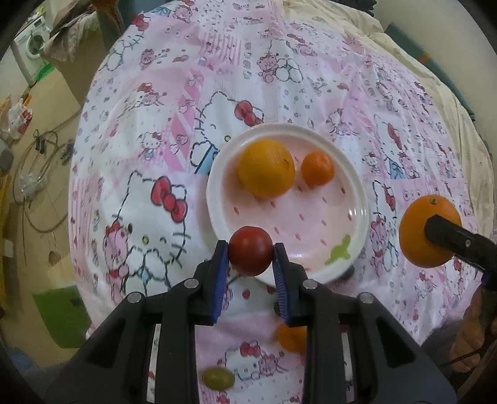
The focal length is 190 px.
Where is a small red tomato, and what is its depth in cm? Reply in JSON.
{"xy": [251, 246], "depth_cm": 11.3}
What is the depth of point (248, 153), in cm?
18.6
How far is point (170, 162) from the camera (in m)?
0.188
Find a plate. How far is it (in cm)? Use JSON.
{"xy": [321, 225], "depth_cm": 22.4}
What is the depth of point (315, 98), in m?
0.286
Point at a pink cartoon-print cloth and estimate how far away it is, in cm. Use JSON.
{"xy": [197, 72], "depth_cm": 23.4}
